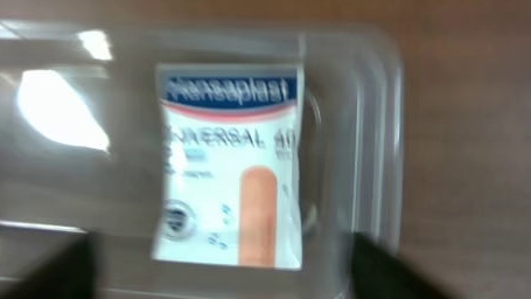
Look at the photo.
For alignment with the container near (6, 178), the direction of travel is left.
The gap from the gripper tips to the white pack near (231, 104) is around 11.2 centimetres.
The axial distance from the jaws to the container near (6, 178) is 14.4 centimetres.
